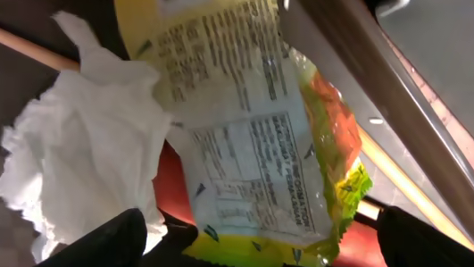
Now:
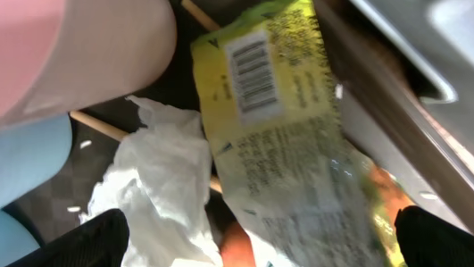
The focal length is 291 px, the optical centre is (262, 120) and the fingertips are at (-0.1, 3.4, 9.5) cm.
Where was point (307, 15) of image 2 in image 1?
out of view
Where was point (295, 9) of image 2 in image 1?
out of view
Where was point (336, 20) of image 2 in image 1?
out of view
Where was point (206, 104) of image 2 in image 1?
out of view
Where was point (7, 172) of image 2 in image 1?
out of view
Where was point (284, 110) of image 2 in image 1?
out of view
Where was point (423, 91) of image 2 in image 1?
[378, 2]
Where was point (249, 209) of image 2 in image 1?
[175, 121]
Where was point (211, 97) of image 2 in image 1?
out of view
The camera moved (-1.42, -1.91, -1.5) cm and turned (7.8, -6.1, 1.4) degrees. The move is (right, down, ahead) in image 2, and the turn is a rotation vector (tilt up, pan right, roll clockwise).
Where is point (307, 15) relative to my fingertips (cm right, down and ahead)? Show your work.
Match in image 1: out of view, so can't triangulate
Depth by eye ≈ 9.1 cm
Right of the camera = (x - centre x) × depth / focal length = (307 - 262) × 9.1 / 291 = 1.4 cm
Down from the camera = (y - centre y) × depth / focal length = (15 - 120) × 9.1 / 291 = -3.3 cm
From the fingertips = (right, down, depth) - fingertips = (1.4, -3.3, 9.1) - (-0.1, 3.4, 9.5) = (1.5, -6.7, -0.4) cm
Between the fingers? no
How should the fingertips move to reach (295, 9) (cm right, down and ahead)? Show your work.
Match in image 1: out of view, so can't triangulate
Depth by eye ≈ 9.3 cm
Right of the camera = (x - centre x) × depth / focal length = (295 - 262) × 9.3 / 291 = 1.1 cm
Down from the camera = (y - centre y) × depth / focal length = (9 - 120) × 9.3 / 291 = -3.5 cm
From the fingertips = (right, down, depth) - fingertips = (1.1, -3.5, 9.3) - (-0.1, 3.4, 9.5) = (1.2, -6.9, -0.2) cm
Between the fingers? no
